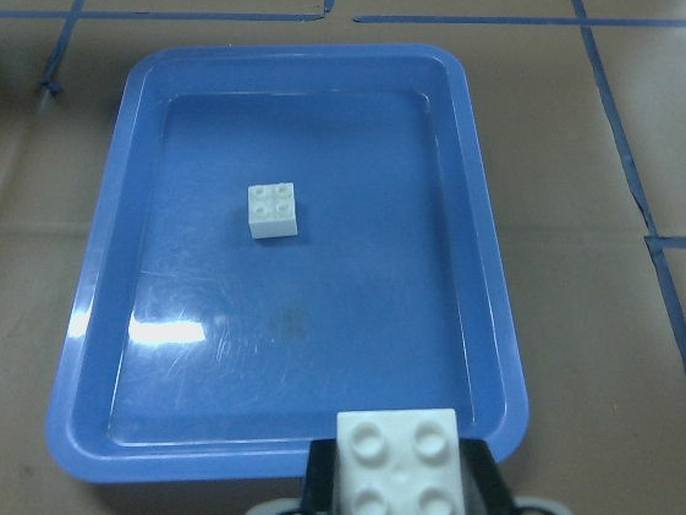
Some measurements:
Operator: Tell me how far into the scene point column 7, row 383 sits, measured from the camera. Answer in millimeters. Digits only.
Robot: 354
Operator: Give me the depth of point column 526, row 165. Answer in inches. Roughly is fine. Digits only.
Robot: 17
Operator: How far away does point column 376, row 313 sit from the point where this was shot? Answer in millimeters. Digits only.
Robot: 375
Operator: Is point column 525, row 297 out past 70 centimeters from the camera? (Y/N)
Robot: N
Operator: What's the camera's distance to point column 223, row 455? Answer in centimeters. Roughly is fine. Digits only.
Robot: 30
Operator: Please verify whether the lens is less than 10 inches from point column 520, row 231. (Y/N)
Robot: N
